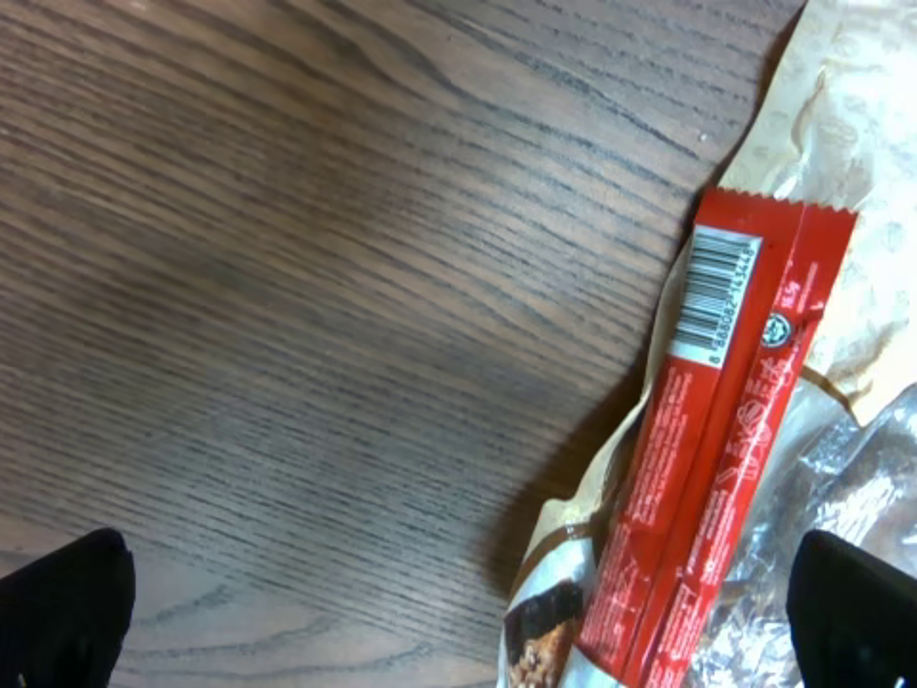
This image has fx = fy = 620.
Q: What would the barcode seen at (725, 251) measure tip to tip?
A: approximately 1.3 inches
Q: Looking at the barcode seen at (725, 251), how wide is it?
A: approximately 0.5 inches
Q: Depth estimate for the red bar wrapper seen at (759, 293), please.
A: approximately 5.7 inches
